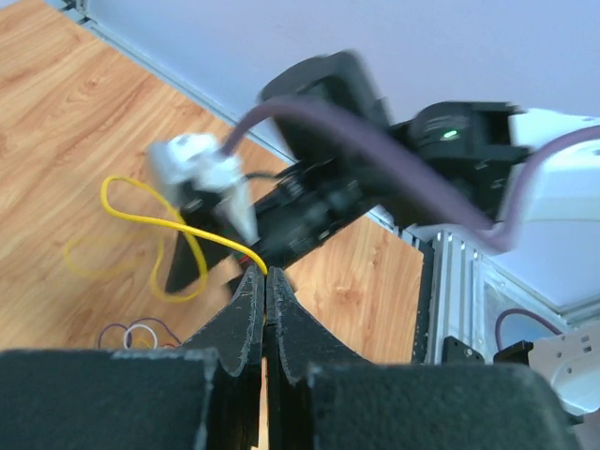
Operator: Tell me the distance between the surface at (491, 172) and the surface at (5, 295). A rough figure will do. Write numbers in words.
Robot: forty centimetres
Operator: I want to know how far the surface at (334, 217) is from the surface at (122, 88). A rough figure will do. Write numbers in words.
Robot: forty centimetres
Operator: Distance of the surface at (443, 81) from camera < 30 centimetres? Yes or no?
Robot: no
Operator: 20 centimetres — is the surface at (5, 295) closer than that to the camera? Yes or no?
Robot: no
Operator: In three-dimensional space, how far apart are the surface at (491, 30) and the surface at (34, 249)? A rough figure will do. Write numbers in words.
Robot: fifty-eight centimetres
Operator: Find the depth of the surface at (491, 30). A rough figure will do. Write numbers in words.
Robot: fifty-one centimetres
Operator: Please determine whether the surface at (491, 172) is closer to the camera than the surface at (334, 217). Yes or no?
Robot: yes
